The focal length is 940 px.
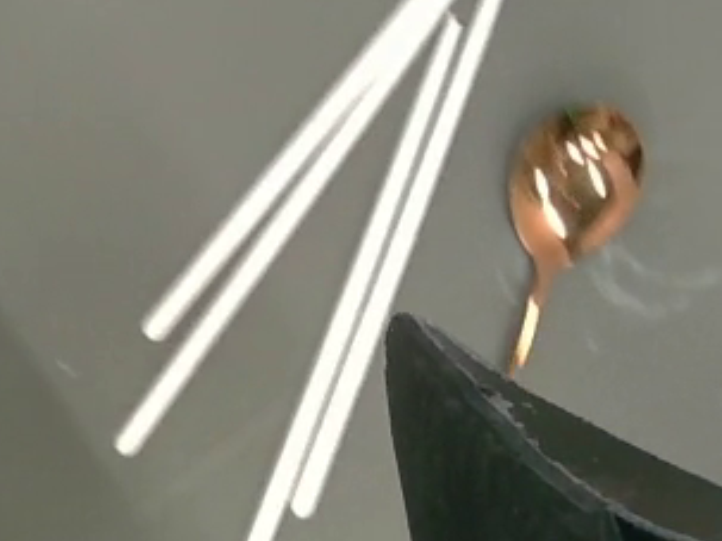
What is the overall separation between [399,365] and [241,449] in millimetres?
210

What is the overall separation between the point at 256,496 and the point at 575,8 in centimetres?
20.6

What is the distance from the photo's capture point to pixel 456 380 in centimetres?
11.6

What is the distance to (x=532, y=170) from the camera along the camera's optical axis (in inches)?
12.54

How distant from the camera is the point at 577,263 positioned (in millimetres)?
337

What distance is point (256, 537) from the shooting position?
0.341 m

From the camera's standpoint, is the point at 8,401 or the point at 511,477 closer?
the point at 511,477

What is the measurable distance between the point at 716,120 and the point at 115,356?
0.741 ft

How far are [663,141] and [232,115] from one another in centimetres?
14.9

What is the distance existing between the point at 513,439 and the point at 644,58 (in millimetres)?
266

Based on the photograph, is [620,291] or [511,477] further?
[620,291]

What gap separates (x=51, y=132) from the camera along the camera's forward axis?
34.0 cm

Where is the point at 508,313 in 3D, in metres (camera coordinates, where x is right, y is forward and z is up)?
(0.050, 0.338, -0.014)

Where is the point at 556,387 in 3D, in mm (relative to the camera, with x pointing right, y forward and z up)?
(65, 338, -39)

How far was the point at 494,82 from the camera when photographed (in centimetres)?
33.5

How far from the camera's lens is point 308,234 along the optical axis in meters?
0.338

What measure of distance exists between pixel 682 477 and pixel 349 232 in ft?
0.822

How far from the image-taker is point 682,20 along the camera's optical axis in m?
0.333

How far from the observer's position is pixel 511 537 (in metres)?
0.095

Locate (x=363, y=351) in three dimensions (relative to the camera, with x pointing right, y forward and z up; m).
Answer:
(0.000, 0.338, -0.028)

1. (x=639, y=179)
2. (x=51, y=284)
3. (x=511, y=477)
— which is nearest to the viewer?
(x=511, y=477)

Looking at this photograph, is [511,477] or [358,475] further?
[358,475]

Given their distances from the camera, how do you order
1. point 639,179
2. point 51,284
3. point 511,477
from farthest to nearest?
point 51,284, point 639,179, point 511,477
